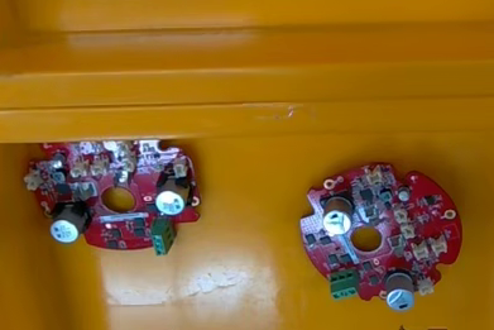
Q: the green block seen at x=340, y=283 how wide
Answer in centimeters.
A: 1.7
